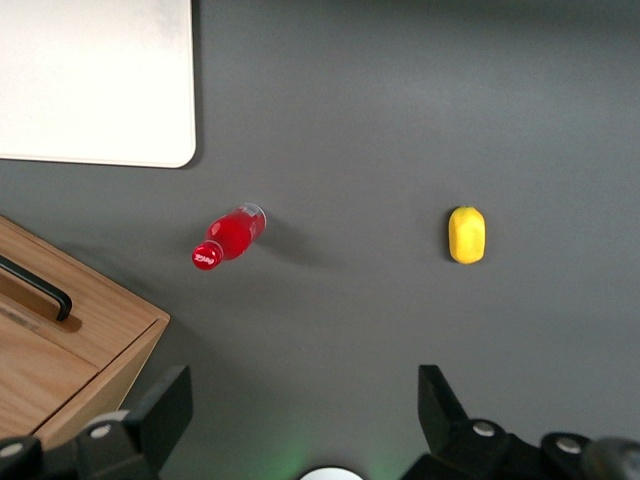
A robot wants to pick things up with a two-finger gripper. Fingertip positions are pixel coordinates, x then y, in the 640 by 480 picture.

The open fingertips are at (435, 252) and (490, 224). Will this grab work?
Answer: Yes

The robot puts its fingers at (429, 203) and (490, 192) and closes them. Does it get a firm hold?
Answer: No

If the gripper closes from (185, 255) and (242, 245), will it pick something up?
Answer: Yes

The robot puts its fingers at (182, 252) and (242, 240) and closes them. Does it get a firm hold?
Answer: Yes

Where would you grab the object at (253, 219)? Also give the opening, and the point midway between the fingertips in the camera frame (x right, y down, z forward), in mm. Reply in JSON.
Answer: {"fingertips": [[201, 229], [233, 262]], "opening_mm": 50, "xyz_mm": [-117, 7, 423]}

